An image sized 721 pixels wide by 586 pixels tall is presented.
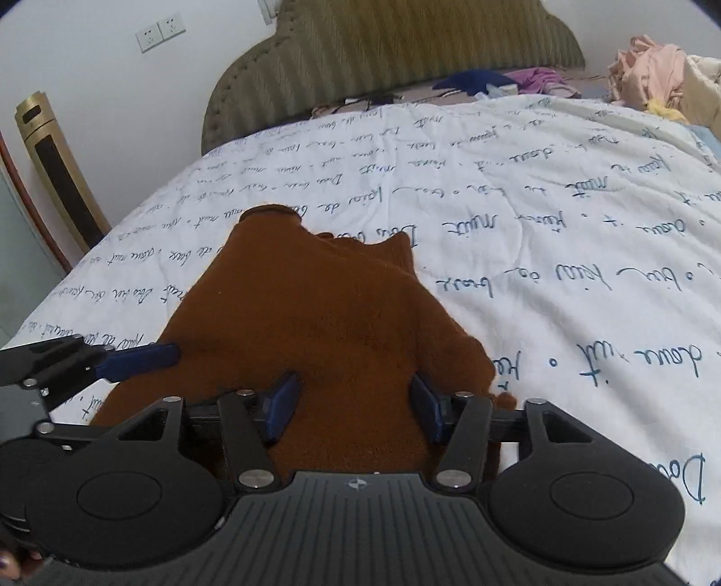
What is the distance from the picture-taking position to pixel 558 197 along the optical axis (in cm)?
24.2

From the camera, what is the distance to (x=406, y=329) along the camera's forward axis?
0.17m

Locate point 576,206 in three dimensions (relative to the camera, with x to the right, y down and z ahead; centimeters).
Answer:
(18.1, -7.9, 22.7)

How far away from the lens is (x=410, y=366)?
14.6 centimetres

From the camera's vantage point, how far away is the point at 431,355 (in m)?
0.14

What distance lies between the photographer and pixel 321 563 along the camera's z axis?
0.04 m

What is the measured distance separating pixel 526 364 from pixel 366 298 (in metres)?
0.09

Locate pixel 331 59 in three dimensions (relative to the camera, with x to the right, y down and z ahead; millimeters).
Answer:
(-96, -877, 979)

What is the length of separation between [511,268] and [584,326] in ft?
0.21

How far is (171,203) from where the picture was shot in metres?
0.46

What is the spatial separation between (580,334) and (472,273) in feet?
0.27

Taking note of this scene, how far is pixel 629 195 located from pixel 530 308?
7.02 inches

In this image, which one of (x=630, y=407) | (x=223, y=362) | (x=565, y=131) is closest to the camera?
(x=630, y=407)

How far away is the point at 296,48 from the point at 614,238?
1.18 metres

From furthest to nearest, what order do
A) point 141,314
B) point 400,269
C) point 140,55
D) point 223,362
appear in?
point 140,55, point 141,314, point 400,269, point 223,362

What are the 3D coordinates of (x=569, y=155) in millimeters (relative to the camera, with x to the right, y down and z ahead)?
(230, -160, 286)

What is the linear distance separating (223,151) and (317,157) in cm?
28.6

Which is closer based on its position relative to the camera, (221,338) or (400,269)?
(221,338)

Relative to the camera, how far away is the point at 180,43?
77.4 cm

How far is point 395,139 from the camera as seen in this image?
0.42m

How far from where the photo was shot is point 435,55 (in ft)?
3.54

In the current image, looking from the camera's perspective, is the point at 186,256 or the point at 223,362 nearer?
the point at 223,362
